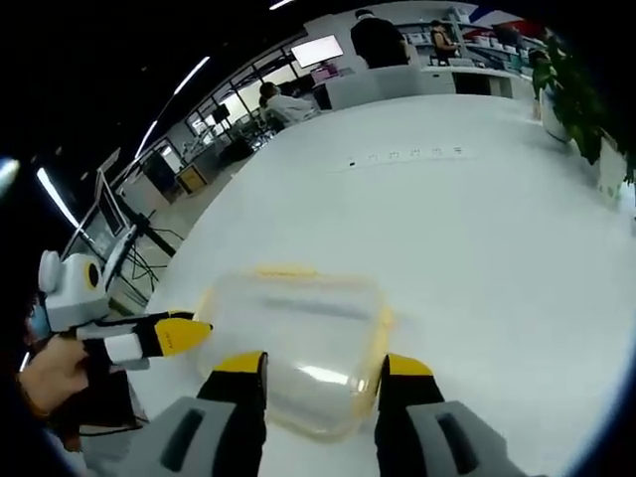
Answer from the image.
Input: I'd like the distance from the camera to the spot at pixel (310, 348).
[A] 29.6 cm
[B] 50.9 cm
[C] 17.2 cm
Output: C
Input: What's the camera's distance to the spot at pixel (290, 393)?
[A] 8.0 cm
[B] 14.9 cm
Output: B
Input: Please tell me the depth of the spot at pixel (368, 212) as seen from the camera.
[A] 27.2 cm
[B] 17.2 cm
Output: A
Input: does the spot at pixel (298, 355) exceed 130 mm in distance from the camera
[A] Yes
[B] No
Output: A
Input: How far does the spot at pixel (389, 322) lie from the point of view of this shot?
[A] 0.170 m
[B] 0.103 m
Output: A
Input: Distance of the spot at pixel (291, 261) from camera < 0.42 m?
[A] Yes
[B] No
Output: A
